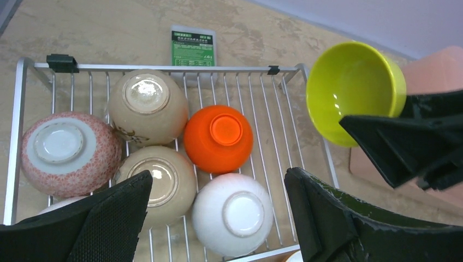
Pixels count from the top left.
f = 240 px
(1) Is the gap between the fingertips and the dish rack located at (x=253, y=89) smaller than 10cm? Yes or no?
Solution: No.
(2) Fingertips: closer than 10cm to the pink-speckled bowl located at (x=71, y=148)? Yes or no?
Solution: No.
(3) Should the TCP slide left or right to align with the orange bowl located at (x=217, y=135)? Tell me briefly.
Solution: Looks like left.
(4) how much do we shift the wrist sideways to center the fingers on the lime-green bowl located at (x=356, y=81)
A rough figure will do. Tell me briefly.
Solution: 15cm right, approximately.
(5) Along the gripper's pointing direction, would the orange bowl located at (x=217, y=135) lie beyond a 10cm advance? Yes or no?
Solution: Yes.
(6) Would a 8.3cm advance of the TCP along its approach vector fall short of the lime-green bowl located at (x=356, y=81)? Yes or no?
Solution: Yes.
